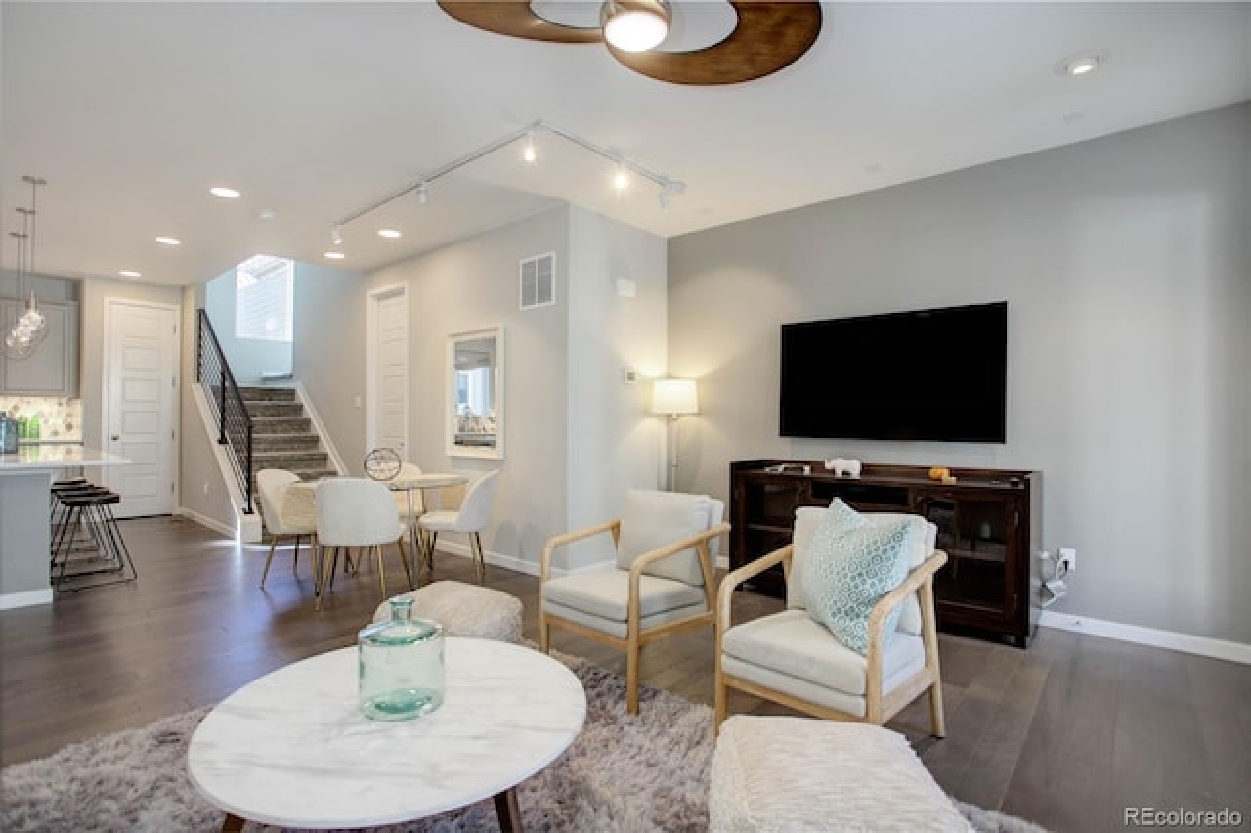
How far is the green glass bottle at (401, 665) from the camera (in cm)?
168.5
